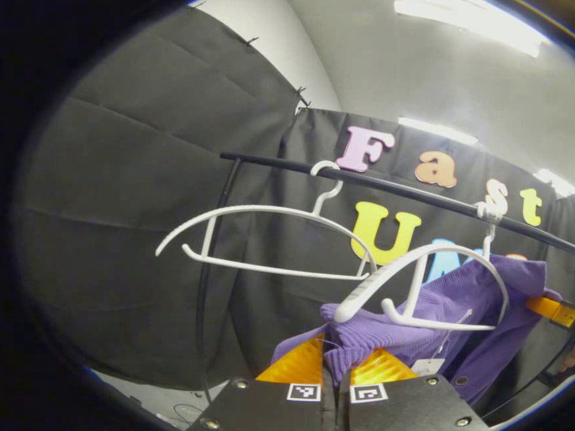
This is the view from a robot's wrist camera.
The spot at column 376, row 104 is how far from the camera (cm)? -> 252.4 centimetres
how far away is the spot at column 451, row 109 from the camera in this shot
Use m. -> 1.768 metres
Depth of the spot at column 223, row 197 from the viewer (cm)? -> 45.8 centimetres
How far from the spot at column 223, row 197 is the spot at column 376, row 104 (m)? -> 3.097 metres
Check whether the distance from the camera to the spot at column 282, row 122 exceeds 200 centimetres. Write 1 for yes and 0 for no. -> 0
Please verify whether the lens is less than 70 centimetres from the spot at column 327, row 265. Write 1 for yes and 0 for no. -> 0
